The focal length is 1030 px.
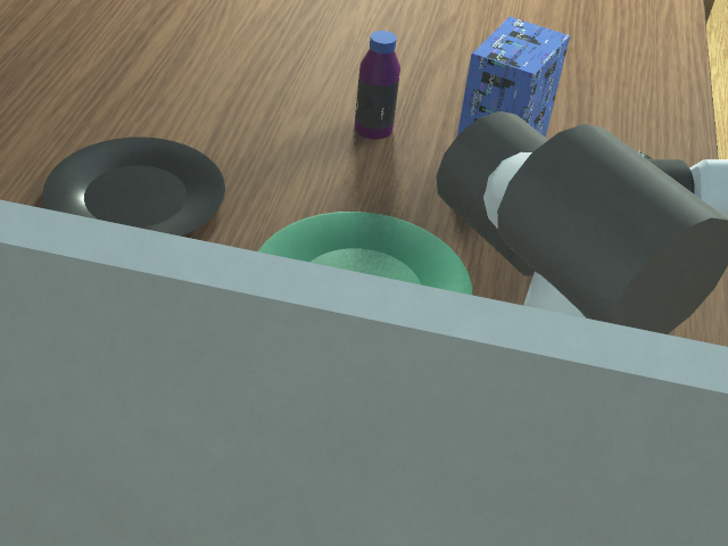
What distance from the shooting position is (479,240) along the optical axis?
1.113 metres

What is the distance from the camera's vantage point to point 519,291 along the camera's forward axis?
1.056m

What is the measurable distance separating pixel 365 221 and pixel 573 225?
1.908 ft

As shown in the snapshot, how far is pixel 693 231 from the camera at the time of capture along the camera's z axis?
0.507 meters

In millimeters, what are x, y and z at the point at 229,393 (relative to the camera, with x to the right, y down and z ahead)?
(-46, 41, 347)

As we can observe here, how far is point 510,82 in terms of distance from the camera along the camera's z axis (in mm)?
1056

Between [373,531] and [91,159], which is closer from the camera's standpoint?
[373,531]

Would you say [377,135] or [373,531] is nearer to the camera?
[373,531]

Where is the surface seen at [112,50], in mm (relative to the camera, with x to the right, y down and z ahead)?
(-333, -294, 1345)

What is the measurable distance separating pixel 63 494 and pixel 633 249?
11.33 inches

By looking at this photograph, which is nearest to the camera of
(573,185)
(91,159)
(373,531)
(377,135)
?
(373,531)

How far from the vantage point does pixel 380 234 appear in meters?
1.089

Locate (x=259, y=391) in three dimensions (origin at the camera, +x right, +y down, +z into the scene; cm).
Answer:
(-3.5, 4.0, 34.3)

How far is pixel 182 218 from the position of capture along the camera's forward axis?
1.081 m

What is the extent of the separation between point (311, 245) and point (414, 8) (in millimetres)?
575

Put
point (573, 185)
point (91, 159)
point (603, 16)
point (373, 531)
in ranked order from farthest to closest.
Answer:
point (603, 16)
point (91, 159)
point (573, 185)
point (373, 531)

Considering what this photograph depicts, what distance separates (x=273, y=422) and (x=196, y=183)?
808 millimetres

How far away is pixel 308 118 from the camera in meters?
1.262

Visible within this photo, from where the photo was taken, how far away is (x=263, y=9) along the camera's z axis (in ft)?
4.798

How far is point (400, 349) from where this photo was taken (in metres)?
0.317

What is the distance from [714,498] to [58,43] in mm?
1200

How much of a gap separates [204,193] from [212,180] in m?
0.024

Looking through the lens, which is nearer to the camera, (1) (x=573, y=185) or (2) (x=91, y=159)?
(1) (x=573, y=185)
